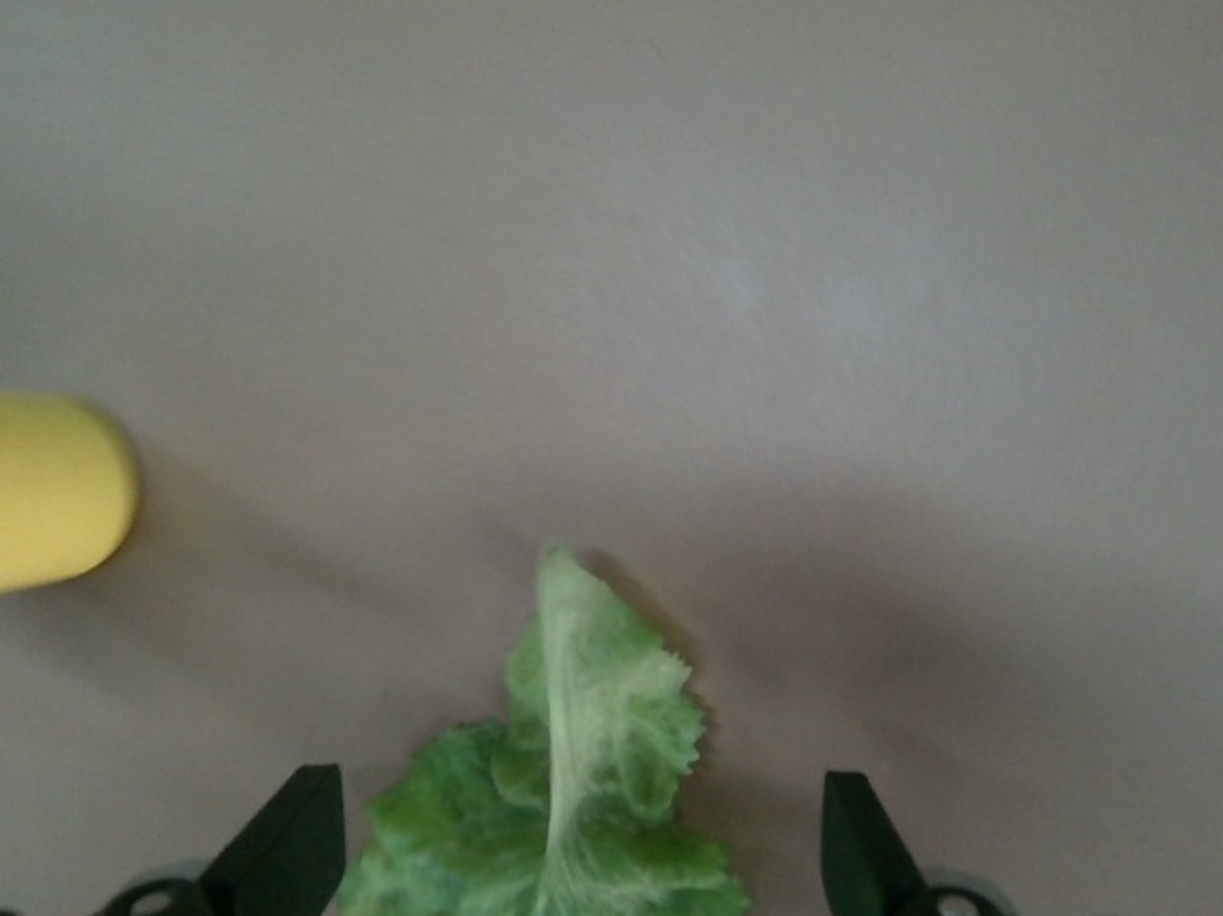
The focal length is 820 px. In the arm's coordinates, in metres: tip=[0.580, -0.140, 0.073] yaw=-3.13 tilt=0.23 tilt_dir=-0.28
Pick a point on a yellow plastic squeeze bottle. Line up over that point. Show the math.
Yellow plastic squeeze bottle: at (49, 466)
Going straight down, the gripper lands at: (651, 702)
Offset right in the picture ≈ -0.179 m
Offset up in the picture ≈ 0.065 m
Picture right, in the arm's axes = (cos(yaw), sin(yaw)) = (cos(-3.13), sin(-3.13)) = (-1.000, -0.012)
Picture up, in the arm's axes = (-sin(yaw), cos(yaw)) = (0.012, -1.000)
Move = offset right × picture right + offset up × picture up = -0.179 × (-1.000, -0.012) + 0.065 × (0.012, -1.000) = (0.180, -0.063) m
Target = tip + move = (0.580, -0.140) + (0.180, -0.063) = (0.760, -0.203) m
Length of the move = √(0.180² + (-0.063)²) = 0.191 m
Lined up before the move (within 0.02 m)? 0.191 ≥ 0.02, so no
